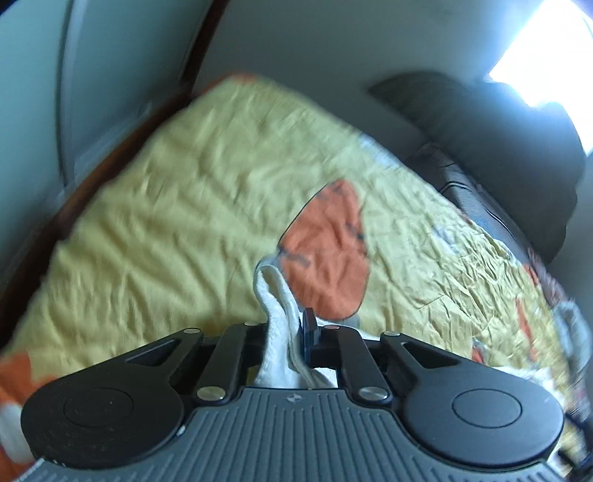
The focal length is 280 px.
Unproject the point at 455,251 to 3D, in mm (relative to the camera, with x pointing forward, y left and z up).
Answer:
(436, -291, -4)

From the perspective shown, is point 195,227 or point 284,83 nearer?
point 195,227

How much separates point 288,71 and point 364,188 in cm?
96.4

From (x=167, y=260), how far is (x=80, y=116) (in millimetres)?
642

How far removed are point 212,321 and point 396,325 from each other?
17.5cm

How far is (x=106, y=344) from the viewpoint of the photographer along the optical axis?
0.118 meters

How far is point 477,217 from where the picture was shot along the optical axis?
2.637 ft

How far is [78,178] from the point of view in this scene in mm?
593

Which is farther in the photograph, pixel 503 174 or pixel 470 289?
pixel 503 174

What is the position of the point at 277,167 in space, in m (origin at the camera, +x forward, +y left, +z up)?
(0.289, 0.017, 0.088)

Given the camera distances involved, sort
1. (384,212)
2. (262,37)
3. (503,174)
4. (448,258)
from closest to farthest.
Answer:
(384,212), (448,258), (262,37), (503,174)

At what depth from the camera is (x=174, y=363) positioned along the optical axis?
0.070 metres

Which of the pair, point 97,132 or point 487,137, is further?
point 487,137

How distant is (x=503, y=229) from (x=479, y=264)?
2.614 feet

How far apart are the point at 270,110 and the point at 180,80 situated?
1037 millimetres

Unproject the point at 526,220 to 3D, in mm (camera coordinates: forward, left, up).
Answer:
(1380, -1595, 195)

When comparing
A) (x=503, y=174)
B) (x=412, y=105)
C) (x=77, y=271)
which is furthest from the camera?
(x=503, y=174)

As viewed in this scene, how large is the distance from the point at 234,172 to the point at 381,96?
1.098 meters

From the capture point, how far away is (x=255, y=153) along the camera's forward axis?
284mm

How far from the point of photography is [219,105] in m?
0.309

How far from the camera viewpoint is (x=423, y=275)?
33.0 cm

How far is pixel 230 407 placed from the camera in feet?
0.183

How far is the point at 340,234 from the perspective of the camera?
0.916 ft
